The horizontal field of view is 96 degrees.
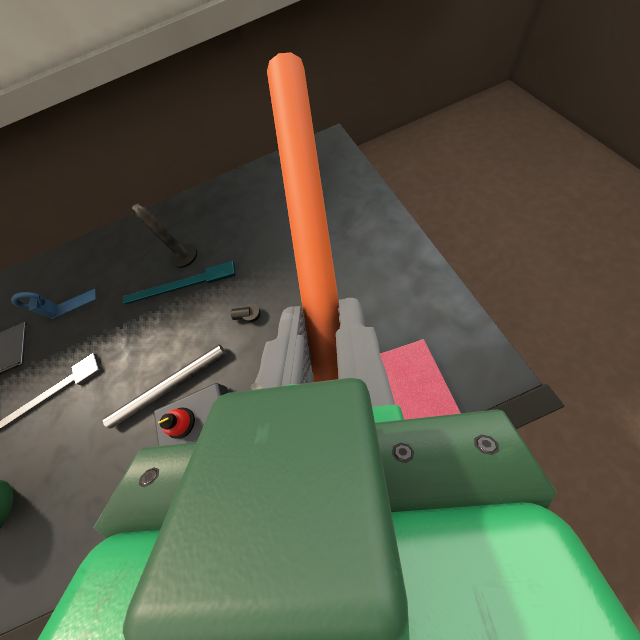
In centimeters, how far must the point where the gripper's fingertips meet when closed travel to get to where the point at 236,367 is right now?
46.6

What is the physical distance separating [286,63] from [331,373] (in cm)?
15.8

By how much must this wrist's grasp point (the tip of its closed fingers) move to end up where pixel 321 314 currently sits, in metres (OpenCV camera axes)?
(-0.002, -0.005, -0.012)

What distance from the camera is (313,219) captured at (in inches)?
5.72

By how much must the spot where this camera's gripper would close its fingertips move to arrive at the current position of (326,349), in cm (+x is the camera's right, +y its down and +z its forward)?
(0.1, 1.3, -1.2)

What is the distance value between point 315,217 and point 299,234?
1.2cm

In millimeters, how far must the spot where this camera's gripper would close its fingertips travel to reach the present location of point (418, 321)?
442

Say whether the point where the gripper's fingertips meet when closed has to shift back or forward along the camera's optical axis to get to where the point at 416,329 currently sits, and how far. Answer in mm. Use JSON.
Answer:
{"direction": "forward", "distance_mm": 394}

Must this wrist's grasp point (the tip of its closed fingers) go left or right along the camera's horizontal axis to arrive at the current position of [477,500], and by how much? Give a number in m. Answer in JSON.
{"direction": "right", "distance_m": 0.027}

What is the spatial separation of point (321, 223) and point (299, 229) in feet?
0.039

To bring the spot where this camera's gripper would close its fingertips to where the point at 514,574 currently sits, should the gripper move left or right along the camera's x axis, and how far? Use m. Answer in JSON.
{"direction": "right", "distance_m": 0.027}

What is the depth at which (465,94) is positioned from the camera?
197.2cm

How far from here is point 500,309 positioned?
1.361 meters

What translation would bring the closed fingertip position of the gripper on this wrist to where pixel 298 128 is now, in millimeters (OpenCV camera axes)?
(-13, -99, -14)

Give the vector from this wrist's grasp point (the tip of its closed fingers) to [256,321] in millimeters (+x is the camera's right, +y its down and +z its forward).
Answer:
(-139, 1, 459)

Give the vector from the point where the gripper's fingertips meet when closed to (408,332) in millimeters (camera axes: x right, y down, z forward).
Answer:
(169, 22, 394)

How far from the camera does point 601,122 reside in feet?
5.297

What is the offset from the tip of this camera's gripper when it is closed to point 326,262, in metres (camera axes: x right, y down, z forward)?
(0.001, -0.032, -0.011)

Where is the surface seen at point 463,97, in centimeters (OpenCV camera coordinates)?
(99.5, -154.3, 198.5)

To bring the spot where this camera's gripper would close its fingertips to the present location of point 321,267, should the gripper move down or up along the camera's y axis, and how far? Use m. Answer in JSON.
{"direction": "up", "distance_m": 0.029}
